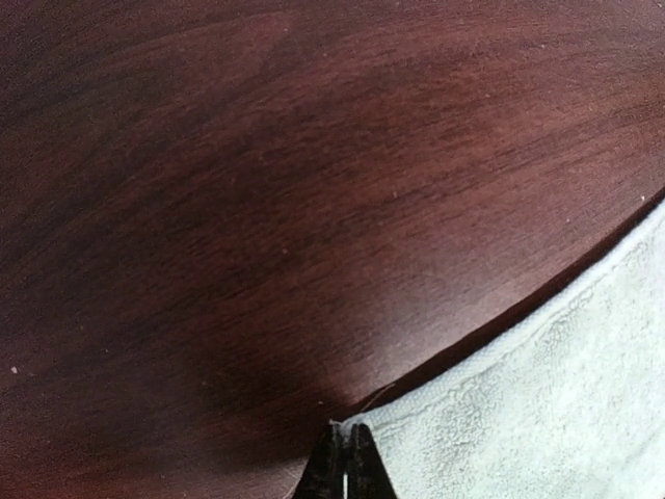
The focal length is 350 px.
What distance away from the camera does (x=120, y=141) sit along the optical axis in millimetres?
75

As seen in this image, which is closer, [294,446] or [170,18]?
[170,18]

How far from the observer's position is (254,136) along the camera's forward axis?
0.081 metres

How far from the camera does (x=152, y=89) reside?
75 mm

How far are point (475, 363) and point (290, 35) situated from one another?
0.354 feet

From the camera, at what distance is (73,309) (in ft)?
0.256

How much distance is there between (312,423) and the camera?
0.307ft

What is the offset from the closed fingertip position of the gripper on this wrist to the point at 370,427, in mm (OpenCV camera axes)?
(8, -3, 2)

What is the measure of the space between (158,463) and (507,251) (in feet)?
0.417

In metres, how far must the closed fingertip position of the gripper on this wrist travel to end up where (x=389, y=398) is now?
0.018

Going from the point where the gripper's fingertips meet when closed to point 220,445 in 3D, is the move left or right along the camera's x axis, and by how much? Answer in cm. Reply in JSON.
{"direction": "left", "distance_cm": 3.7}

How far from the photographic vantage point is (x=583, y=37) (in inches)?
3.70

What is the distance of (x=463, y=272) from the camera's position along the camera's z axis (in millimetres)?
95

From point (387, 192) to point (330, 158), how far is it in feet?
0.055

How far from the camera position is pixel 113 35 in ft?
0.230

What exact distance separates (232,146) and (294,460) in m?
0.091

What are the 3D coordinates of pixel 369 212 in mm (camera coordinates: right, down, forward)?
(7, -12, 89)

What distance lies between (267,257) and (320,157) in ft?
0.093

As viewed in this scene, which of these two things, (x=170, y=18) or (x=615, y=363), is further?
(x=615, y=363)

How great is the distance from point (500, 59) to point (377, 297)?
83 millimetres

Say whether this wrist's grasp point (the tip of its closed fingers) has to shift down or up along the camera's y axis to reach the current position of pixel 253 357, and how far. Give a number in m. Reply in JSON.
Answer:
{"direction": "up", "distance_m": 0.027}

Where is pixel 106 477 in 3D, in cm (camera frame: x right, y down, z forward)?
(-8.0, 7.4, 8.5)

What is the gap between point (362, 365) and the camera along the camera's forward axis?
0.094m

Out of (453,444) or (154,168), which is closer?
(154,168)

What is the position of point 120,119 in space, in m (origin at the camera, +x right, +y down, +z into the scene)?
(-0.058, -0.037, 0.074)
